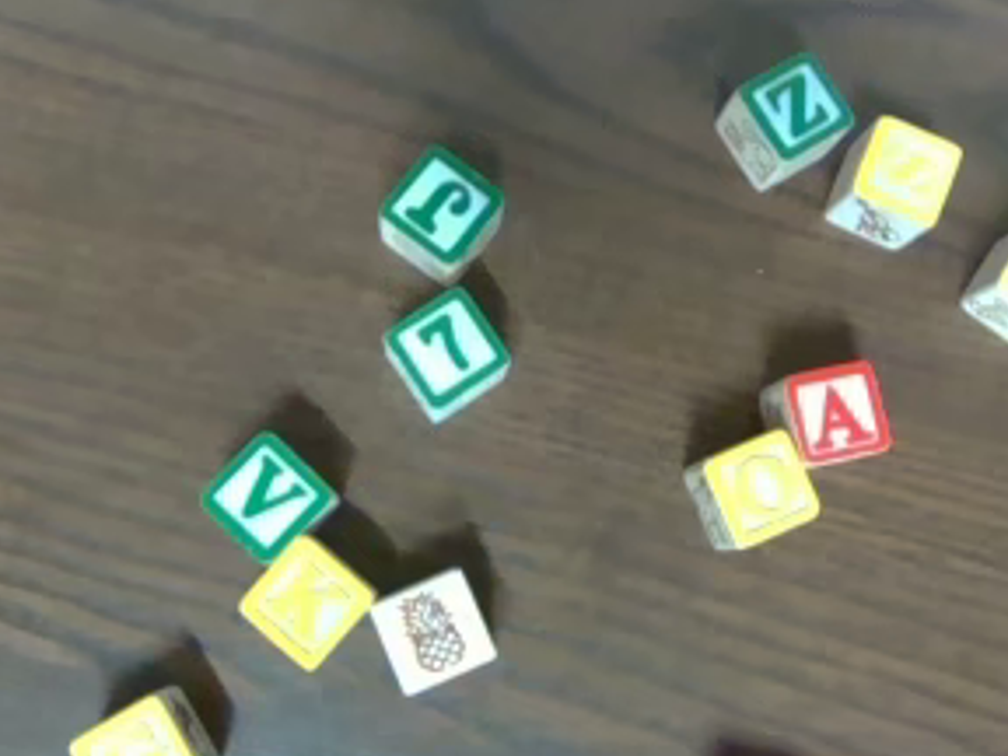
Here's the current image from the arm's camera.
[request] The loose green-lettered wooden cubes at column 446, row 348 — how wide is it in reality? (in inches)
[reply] 1.3 in
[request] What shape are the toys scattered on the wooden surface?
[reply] Cubes
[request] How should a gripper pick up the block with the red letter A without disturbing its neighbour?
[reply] Grip it gently by two opposite sides that are clear of the yellow block touching it, then lift straight up.
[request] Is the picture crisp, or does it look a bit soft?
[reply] It looks a bit soft and blurry, with fine details on the blocks smudged.
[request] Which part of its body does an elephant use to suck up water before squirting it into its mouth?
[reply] An elephant uses its trunk to suck up water.
